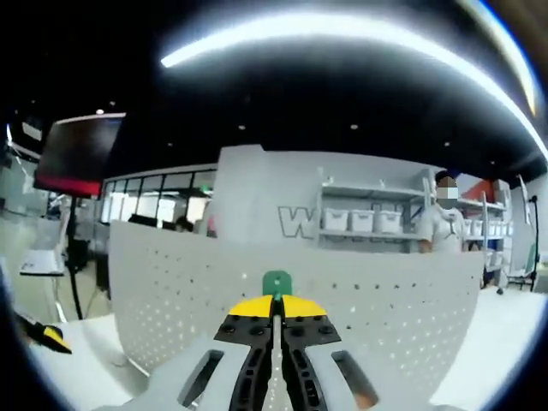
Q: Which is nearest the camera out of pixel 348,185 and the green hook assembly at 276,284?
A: The green hook assembly at 276,284
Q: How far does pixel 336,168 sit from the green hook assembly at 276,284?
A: 286 cm
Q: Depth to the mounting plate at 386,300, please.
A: 16 cm
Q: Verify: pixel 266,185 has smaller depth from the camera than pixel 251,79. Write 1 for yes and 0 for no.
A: 0
